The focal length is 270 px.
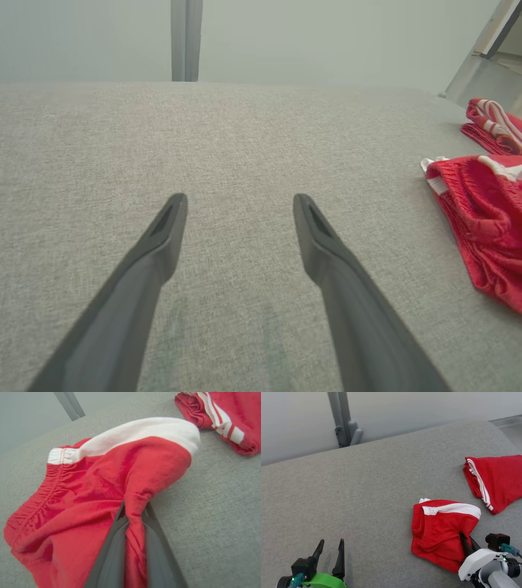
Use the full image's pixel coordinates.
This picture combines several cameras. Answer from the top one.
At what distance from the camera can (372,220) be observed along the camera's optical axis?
0.705 feet

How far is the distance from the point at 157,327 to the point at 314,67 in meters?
0.82

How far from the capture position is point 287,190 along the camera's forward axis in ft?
0.71

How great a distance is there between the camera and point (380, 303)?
0.07m

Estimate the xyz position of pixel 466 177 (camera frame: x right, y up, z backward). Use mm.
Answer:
(171, 16, -236)

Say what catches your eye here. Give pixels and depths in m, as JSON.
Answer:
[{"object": "garment", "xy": [510, 218], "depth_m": 0.204}]

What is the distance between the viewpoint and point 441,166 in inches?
9.72

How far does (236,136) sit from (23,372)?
0.22 m

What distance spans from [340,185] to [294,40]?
2.026 feet

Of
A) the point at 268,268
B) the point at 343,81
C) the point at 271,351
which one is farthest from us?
the point at 343,81

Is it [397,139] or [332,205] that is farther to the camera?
[397,139]

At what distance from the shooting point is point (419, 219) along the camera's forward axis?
0.23 metres

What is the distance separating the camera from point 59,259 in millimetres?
135

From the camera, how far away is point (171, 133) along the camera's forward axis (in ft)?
0.78

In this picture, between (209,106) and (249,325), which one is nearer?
(249,325)

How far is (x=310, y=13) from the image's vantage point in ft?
2.20

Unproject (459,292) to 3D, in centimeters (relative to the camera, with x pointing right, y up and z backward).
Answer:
(13.3, -6.6, -19.1)

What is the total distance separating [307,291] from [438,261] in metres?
0.11
